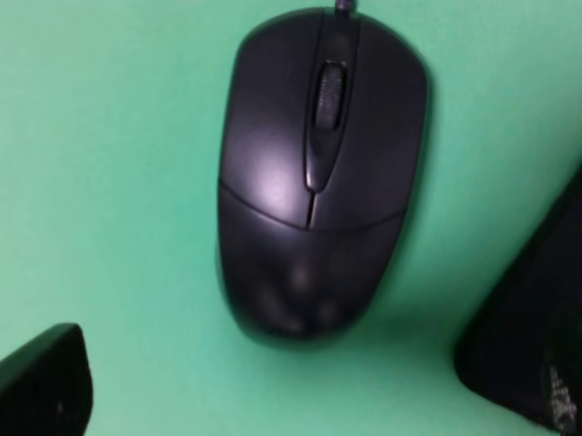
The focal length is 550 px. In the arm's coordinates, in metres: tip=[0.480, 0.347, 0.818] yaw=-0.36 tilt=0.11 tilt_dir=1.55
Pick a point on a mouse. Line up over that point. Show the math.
Mouse: at (318, 173)
Spot straight below the gripper: (311, 286)
Error right in the picture ≈ 0.001 m
Error up in the picture ≈ 0.034 m
Picture right, in the arm's axes = (cos(yaw), sin(yaw)) = (cos(-0.36), sin(-0.36)) = (0.936, -0.352)
Picture up, in the arm's axes = (-sin(yaw), cos(yaw)) = (0.352, 0.936)
Move = error right × picture right + error up × picture up = 0.001 × (0.936, -0.352) + 0.034 × (0.352, 0.936) = (0.013, 0.031) m
Target = tip + move = (0.480, 0.347) + (0.013, 0.031) = (0.493, 0.378) m
Distance to move = √(0.013² + 0.031²) = 0.034 m
Already lined up (within 0.02 m)? 0.034 ≥ 0.02, so no
